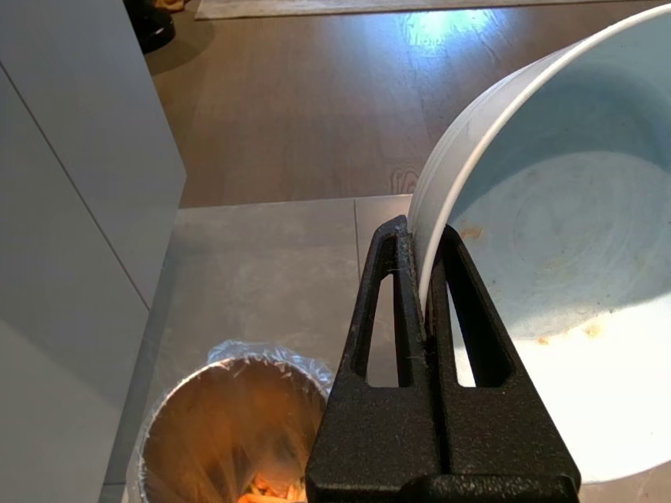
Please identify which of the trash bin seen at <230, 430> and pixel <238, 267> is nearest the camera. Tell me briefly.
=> The trash bin seen at <230, 430> is closest.
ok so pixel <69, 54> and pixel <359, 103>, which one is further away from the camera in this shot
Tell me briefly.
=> Pixel <359, 103> is deeper.
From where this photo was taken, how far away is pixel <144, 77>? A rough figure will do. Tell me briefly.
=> I'd say 0.88 m.
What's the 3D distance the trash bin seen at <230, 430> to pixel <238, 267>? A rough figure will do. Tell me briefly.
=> ~0.47 m
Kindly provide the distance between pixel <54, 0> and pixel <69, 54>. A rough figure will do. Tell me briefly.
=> Best guess: 0.06 m.
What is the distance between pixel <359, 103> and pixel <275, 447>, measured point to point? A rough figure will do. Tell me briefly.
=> That's roughly 1.03 m.
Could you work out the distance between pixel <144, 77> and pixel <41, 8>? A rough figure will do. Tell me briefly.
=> 0.28 m
